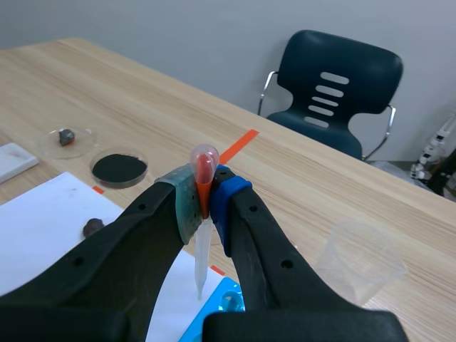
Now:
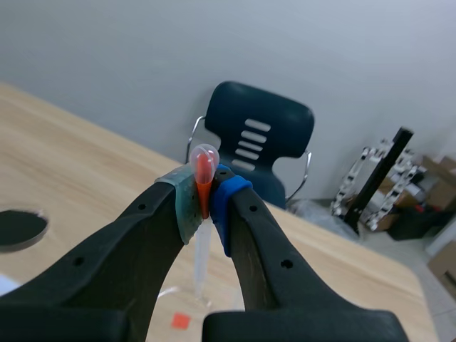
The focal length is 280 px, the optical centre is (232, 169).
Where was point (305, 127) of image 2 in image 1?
[390, 78]
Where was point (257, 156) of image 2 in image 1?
[332, 112]
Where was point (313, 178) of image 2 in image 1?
[396, 136]
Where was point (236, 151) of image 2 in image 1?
[309, 107]
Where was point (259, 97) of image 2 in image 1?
[338, 47]
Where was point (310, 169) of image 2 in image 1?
[393, 126]
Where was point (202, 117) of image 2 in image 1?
[275, 72]
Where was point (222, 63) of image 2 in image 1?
[297, 11]
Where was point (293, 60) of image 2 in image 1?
out of view
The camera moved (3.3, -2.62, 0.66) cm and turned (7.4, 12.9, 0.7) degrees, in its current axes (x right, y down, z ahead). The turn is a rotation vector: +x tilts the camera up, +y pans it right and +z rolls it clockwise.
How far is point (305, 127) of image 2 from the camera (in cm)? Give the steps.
In image 1: (390, 78)
Lens distortion: small
With the camera's turn undone = (390, 78) rotated by (-7.4, -12.9, -0.7) degrees = (311, 122)
Disparity in x = 311 - 305 = 6 px, too small to triangulate
Estimated depth: about 113.3 cm
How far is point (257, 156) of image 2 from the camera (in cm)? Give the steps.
In image 1: (332, 112)
Lens distortion: small
With the camera's turn undone = (332, 112) rotated by (-7.4, -12.9, -0.7) degrees = (264, 150)
Disparity in x = 264 - 257 = 7 px, too small to triangulate
Estimated depth: about 128.1 cm
